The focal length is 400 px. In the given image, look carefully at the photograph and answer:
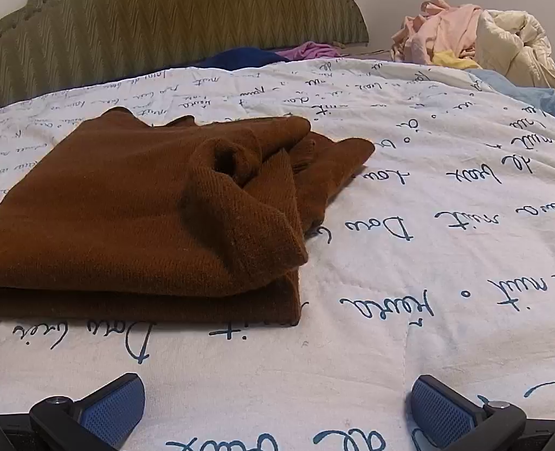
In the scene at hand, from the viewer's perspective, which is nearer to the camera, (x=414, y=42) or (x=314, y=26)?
(x=414, y=42)

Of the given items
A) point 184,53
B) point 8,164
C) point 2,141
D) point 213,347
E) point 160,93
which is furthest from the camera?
point 184,53

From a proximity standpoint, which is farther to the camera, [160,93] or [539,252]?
[160,93]

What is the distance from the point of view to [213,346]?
0.15 metres

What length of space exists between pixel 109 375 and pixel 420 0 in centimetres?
233.0

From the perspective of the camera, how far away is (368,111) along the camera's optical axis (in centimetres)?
42.3

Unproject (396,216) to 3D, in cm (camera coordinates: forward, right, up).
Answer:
(23.7, 7.2, 0.7)

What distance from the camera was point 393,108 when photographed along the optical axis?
423mm

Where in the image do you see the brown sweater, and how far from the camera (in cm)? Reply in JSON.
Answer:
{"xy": [144, 225], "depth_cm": 19.9}

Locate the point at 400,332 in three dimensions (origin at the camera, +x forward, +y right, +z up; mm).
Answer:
(156, 51, -43)

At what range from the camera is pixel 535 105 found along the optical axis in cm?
50.3

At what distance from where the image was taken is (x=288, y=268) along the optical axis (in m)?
0.15

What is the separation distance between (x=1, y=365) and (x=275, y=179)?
0.557 ft

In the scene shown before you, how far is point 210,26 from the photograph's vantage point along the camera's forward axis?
142.8 centimetres

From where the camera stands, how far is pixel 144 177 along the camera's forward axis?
231 mm

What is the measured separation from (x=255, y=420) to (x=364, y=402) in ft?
0.12

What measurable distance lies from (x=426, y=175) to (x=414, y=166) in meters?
0.02

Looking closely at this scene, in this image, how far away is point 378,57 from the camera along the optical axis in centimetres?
150.6
